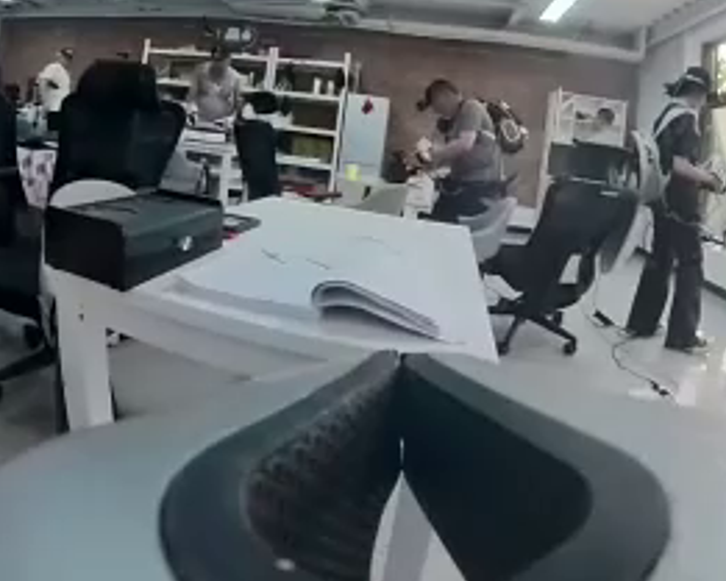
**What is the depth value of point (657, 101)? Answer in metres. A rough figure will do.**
3.8 metres

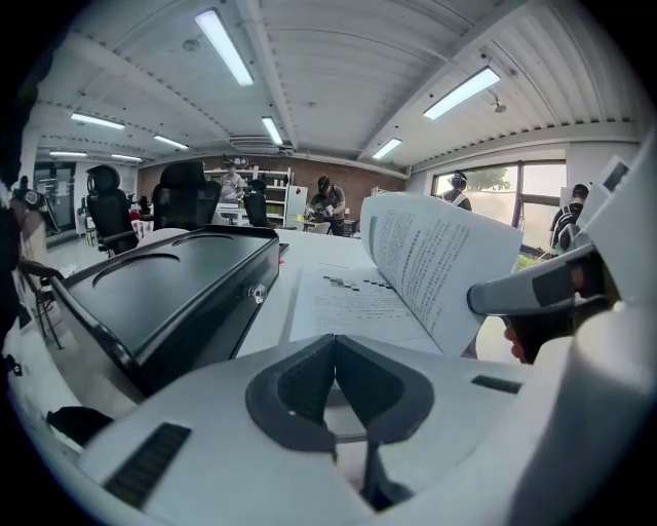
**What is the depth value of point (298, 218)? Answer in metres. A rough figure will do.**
2.1 metres

